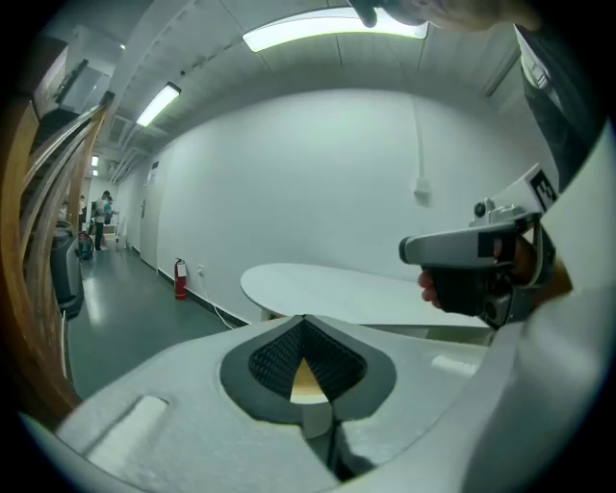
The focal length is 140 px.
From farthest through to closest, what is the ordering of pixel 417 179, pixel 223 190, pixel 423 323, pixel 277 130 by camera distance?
pixel 223 190 → pixel 277 130 → pixel 417 179 → pixel 423 323

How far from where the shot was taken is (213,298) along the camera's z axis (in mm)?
1270

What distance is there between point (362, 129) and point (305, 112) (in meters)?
0.502

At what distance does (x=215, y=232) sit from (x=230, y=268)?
37.6 centimetres

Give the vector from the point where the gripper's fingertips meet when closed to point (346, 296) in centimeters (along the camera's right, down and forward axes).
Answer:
(12.4, 12.0, 36.1)

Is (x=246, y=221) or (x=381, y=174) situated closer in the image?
(x=381, y=174)

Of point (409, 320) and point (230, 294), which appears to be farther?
point (230, 294)

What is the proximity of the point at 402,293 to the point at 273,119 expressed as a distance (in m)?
1.573

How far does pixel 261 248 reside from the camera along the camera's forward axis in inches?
42.49

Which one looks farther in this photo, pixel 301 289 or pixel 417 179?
pixel 417 179

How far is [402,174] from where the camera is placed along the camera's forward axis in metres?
0.775

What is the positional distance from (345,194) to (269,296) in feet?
2.514

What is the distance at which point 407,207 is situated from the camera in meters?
0.779

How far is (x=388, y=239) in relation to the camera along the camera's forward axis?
82.3 centimetres

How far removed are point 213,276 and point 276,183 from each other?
1.056 metres

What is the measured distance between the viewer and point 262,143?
106.6 cm

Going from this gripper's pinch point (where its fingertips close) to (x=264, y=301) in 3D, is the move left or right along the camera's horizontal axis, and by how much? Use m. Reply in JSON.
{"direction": "left", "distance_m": 0.118}

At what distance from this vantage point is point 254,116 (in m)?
1.094

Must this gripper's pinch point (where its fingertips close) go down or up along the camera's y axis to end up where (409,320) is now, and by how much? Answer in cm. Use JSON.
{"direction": "down", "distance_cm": 15.8}

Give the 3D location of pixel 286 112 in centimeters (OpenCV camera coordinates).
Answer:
(-18.0, -115.8, 99.6)

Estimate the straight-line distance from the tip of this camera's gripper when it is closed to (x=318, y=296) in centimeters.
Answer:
34.9

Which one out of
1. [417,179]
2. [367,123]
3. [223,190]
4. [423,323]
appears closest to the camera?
[423,323]

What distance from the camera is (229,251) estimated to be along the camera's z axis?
1.177m

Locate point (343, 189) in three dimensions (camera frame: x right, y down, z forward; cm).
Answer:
(23.3, -36.2, 89.1)

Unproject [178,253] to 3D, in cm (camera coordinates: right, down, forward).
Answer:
(-158.4, 10.6, 144.9)

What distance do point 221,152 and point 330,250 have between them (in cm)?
144.4

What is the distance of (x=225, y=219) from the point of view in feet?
3.888
